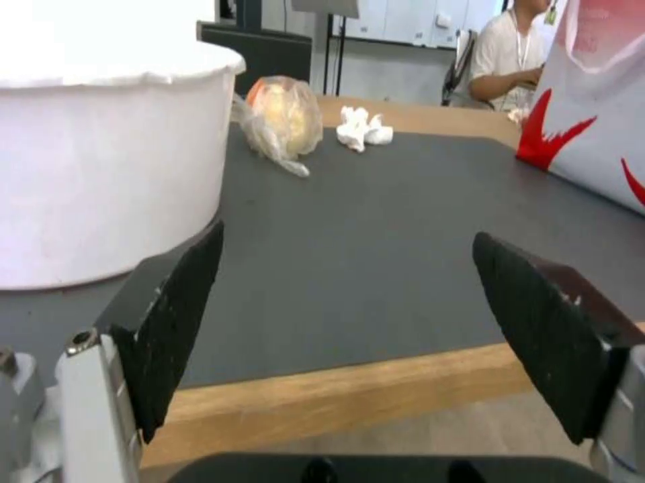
(1) What's the distance to point [530, 42] from the camera position in cm?
Solution: The camera depth at point [530, 42] is 198.4 centimeters.
(2) Say the depth of point [611, 170]. [cm]
Solution: In this image, the depth of point [611, 170] is roughly 38.9 centimeters.
(3) Find the distance between point [607, 356] and the camera. [cm]
Solution: The distance between the camera and point [607, 356] comes out to 7.1 centimeters.
(4) Tell me the distance between point [530, 42] and point [325, 77]. [cm]
Solution: The direct distance between point [530, 42] and point [325, 77] works out to 139.4 centimeters.
(5) If you stretched a string from point [611, 170] straight to point [402, 76], how long would it be in cm?
Solution: distance from point [611, 170] to point [402, 76] is roughly 302.6 centimeters
(6) closer to camera: point [402, 76] or point [325, 77]?
Solution: Between point [402, 76] and point [325, 77], the one more in the foreground is point [325, 77].
